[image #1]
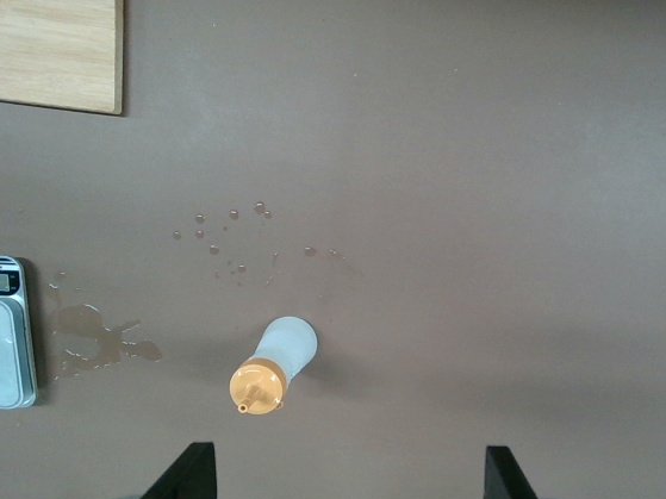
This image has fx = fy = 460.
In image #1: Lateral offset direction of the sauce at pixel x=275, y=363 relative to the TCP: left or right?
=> Left.
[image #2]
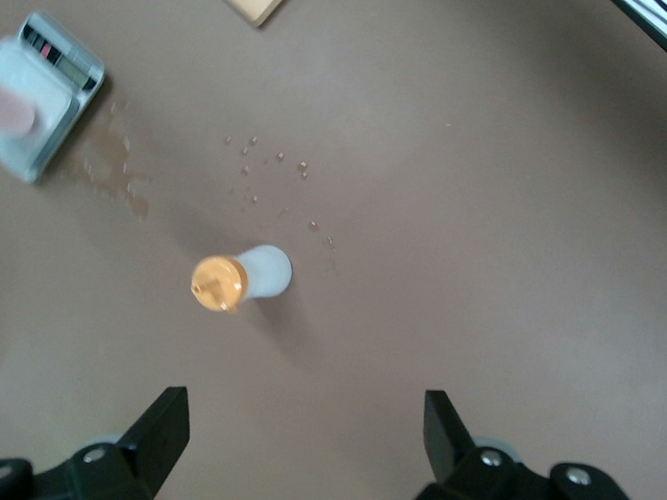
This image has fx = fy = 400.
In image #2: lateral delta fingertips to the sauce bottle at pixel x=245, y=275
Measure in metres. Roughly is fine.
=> Left 0.08 m.
